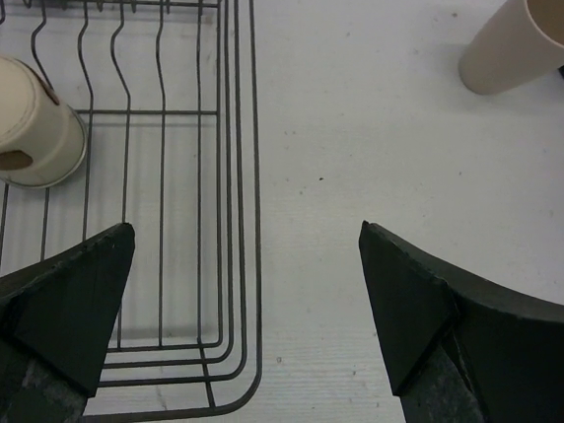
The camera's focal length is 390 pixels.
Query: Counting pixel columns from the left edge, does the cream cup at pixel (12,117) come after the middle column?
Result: no
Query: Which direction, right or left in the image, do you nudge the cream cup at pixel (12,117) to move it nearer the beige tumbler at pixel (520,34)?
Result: right
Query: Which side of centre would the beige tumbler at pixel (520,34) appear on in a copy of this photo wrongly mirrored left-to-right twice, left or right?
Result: right
